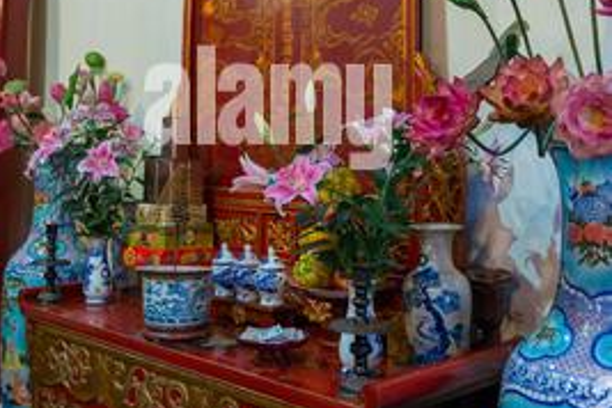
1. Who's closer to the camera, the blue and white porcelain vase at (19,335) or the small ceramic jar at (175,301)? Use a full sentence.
Between the blue and white porcelain vase at (19,335) and the small ceramic jar at (175,301), the one that comes first in depth is the small ceramic jar.
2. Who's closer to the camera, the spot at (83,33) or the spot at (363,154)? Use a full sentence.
Between the spot at (83,33) and the spot at (363,154), the one that comes first in depth is the spot at (363,154).
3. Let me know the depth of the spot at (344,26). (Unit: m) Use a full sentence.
The estimated depth of the spot at (344,26) from the camera is 2.88 m.
